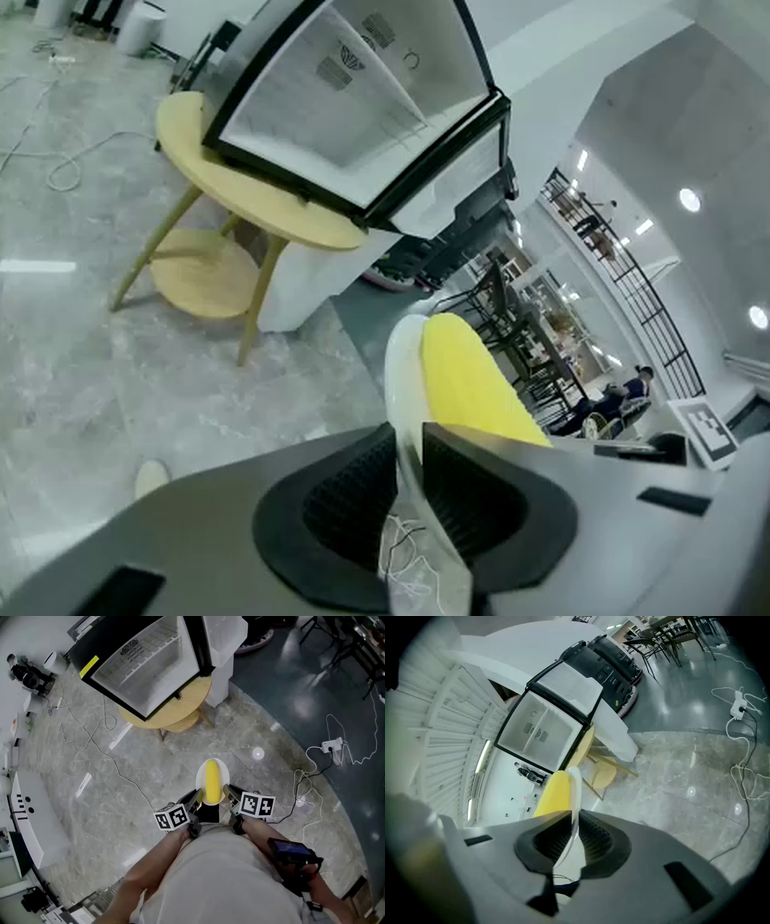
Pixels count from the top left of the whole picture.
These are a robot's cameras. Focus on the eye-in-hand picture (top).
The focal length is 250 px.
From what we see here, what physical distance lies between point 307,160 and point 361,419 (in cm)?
97.0

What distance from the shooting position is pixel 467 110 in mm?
465

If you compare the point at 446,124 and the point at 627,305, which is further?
the point at 627,305

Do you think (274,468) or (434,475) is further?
(434,475)

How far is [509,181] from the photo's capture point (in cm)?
113.5

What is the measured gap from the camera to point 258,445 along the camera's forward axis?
76.5cm

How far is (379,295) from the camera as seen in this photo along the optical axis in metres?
1.478

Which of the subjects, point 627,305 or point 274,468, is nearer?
point 274,468

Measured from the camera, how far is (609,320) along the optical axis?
429.0 cm

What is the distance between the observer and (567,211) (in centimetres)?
460.5

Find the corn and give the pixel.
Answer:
(475, 378)

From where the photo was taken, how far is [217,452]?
25.62 inches

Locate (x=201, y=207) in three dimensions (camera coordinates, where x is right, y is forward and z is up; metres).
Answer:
(-1.022, 1.153, 0.549)

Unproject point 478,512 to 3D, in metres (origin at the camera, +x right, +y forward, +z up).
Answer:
(0.031, 0.067, -0.071)

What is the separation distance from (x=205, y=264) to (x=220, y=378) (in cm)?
41.2

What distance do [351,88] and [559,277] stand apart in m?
5.952

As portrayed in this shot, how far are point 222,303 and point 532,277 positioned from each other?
19.339 ft

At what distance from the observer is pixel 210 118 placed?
0.299m
